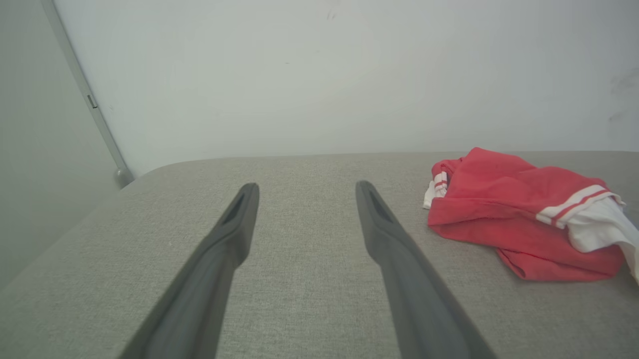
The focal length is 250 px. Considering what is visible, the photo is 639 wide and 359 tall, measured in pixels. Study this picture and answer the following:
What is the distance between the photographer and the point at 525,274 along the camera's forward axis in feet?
0.679

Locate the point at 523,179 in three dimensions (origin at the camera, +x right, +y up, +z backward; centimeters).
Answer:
(21.6, -0.9, -25.0)

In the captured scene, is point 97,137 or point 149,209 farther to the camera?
point 97,137

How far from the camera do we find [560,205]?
209 mm

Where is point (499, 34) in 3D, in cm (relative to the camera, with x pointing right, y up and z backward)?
(40.6, 30.7, -52.8)

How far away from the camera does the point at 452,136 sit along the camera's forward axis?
0.647 metres

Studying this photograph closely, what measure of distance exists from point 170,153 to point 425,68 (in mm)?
740

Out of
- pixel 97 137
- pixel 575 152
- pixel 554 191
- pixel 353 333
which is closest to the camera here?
pixel 353 333

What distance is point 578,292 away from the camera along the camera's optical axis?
203 mm

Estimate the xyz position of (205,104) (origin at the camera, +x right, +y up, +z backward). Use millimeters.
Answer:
(-302, 177, -646)

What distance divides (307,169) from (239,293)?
24.4cm

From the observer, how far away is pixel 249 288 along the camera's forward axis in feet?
0.749

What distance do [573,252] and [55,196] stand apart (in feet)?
3.041

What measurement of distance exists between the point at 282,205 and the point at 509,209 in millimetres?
255

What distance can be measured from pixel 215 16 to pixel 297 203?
1.621 feet

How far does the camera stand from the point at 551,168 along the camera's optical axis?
0.837 feet

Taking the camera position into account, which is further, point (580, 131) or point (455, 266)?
point (580, 131)

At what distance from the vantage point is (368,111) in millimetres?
628

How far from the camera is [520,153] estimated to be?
0.457 meters

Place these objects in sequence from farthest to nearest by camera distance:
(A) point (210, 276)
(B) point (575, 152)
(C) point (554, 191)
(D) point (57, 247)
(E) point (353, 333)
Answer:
(B) point (575, 152) > (D) point (57, 247) > (C) point (554, 191) > (E) point (353, 333) > (A) point (210, 276)

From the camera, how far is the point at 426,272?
0.063m

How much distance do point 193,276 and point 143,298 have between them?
0.750ft

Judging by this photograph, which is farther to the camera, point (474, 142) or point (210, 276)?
point (474, 142)
